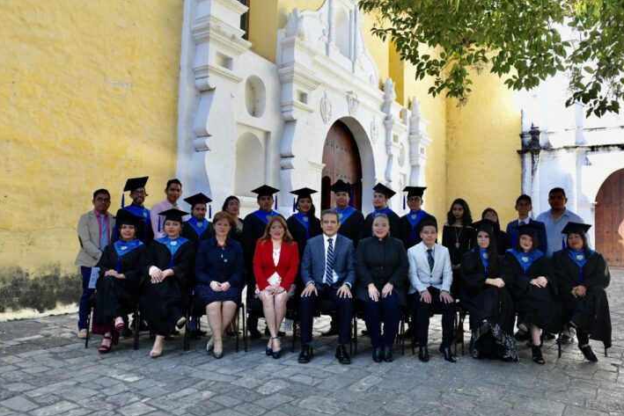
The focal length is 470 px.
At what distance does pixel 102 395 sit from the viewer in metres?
3.57

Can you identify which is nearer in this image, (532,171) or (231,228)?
(231,228)

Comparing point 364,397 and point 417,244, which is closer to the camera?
point 364,397

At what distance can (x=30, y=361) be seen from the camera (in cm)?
435

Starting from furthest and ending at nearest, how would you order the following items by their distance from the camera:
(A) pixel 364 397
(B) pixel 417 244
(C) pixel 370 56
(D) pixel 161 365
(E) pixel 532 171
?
(E) pixel 532 171, (C) pixel 370 56, (B) pixel 417 244, (D) pixel 161 365, (A) pixel 364 397

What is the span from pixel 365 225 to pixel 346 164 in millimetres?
6953

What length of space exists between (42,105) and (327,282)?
4326mm

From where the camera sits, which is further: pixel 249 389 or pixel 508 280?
pixel 508 280

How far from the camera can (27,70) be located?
594 cm

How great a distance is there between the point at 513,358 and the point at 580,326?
0.83 metres

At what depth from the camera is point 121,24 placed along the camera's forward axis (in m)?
7.05

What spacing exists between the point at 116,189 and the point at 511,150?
1533 centimetres

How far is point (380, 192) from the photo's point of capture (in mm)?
6041

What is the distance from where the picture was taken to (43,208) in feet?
20.0

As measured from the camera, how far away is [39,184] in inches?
238

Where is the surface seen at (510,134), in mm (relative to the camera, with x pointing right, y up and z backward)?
(7663, 2859, -17849)

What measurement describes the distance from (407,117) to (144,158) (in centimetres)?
1003

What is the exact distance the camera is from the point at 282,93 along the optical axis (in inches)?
390

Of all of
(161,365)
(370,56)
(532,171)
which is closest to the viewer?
(161,365)

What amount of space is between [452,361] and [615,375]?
4.82 feet

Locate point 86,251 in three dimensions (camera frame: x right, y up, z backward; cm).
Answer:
(-258, -50, -540)

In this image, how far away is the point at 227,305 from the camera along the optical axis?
491cm

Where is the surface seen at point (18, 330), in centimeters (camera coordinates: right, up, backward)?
(-337, -140, -540)
